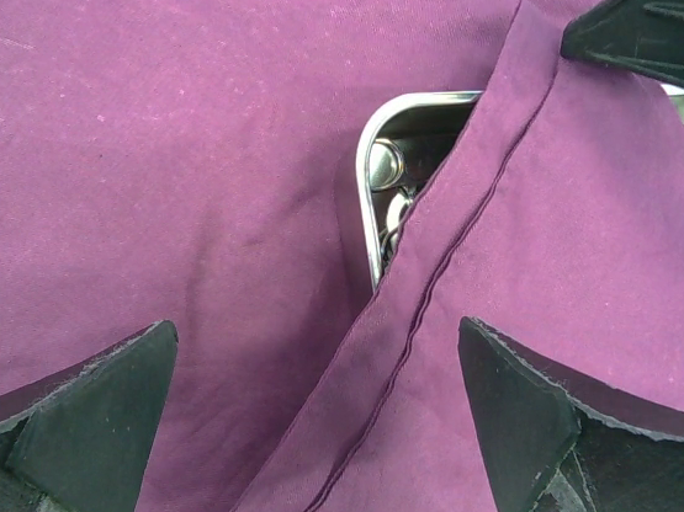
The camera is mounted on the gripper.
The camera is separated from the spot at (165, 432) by 19 cm.
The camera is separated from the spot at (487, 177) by 20 cm.
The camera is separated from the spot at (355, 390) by 18 cm.
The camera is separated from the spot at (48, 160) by 17 cm.
